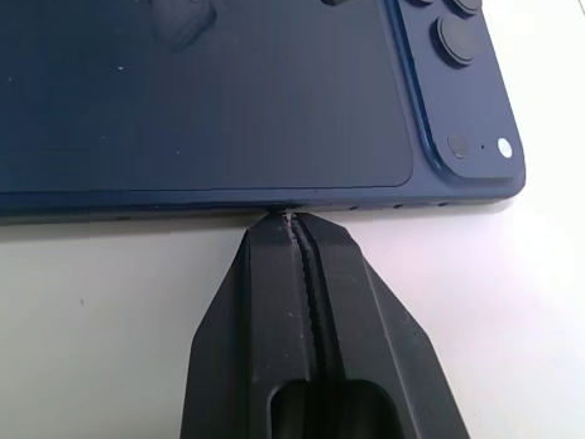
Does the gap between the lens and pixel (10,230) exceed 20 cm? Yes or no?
No.
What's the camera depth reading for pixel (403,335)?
6.8 cm.
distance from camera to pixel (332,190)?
10.7 cm.
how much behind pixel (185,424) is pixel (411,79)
7.4 cm.
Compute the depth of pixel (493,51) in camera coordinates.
15.9 cm.
